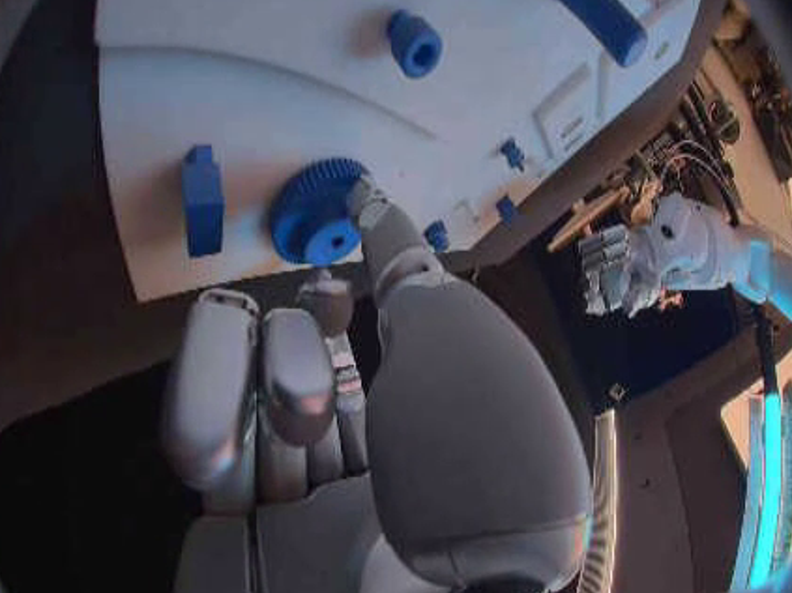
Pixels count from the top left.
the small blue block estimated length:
3.2 cm
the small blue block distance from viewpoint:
6.0 cm
